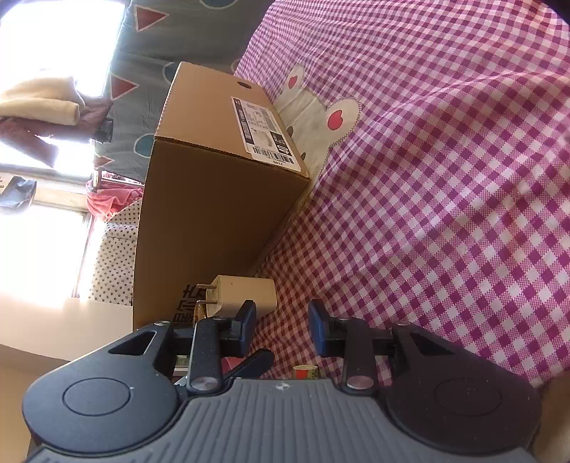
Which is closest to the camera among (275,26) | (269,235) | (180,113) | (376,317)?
(376,317)

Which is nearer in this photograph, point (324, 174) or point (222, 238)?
point (324, 174)

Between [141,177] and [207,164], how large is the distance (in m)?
1.804

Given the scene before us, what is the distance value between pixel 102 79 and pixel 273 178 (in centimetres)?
167.6

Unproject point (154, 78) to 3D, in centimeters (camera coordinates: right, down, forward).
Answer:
(-71.5, -91.5, 114.2)

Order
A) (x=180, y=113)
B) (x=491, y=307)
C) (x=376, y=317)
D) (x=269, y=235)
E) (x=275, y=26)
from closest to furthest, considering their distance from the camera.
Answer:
(x=491, y=307) → (x=376, y=317) → (x=180, y=113) → (x=269, y=235) → (x=275, y=26)

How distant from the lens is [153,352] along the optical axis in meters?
0.065

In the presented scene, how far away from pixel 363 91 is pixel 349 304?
0.133 m

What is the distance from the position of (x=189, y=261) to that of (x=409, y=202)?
0.175 m

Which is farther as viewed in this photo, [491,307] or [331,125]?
[331,125]

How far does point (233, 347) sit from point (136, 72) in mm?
1603

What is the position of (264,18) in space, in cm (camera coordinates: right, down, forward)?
(-3.3, -39.1, 34.1)

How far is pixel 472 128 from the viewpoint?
85mm

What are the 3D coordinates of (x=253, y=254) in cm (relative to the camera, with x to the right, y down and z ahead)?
(-2.6, 1.0, 23.3)

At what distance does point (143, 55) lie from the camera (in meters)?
1.010

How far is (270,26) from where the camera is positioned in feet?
1.012

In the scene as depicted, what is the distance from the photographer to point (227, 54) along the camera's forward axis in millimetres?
1152

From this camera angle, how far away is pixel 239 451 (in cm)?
3.5

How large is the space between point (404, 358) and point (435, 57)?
5.61 inches

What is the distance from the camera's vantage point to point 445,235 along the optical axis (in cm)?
9.6

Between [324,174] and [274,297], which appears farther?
[274,297]

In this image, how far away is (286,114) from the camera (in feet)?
0.767

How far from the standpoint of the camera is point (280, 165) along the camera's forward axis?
0.174m
